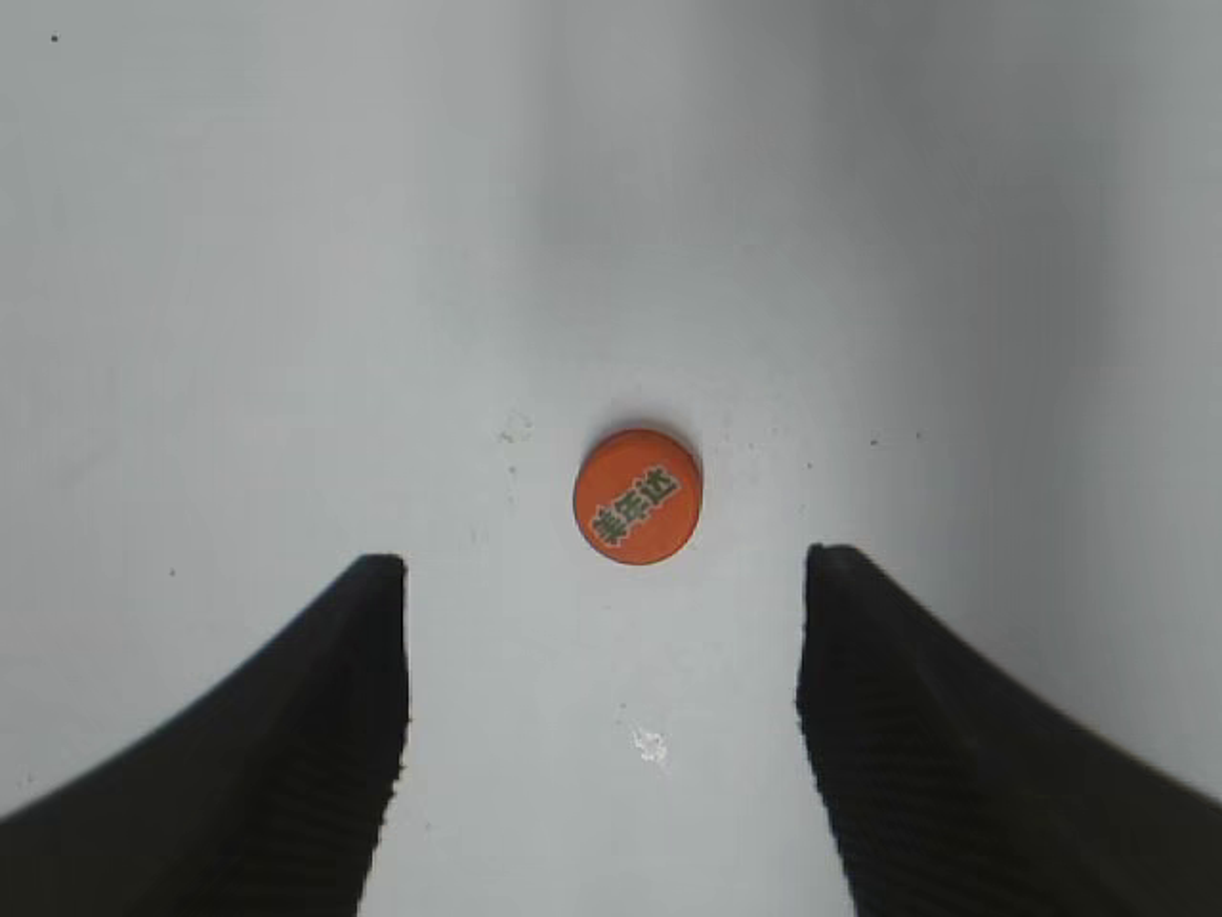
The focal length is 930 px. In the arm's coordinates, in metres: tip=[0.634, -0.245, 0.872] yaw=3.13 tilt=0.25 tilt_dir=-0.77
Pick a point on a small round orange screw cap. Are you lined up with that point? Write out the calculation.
Small round orange screw cap: pixel (638, 491)
Spot straight below the gripper: (665, 457)
Error right in the image ≈ -0.005 m
Error up in the image ≈ -0.007 m
Image right, in the arm's axes = (cos(yaw), sin(yaw)) = (cos(3.13), sin(3.13)) = (-1.000, 0.012)
Image up, in the arm's axes = (-sin(yaw), cos(yaw)) = (-0.012, -1.000)
Move = error right × image right + error up × image up = -0.005 × (-1.000, 0.012) + (-0.007) × (-0.012, -1.000) = (0.005, 0.007) m
Target = tip + move = (0.634, -0.245) + (0.005, 0.007) = (0.639, -0.238) m
Distance to move = √(0.005² + 0.007²) = 0.009 m
Lined up (within 0.02 m)? 0.009 < 0.02, so yes
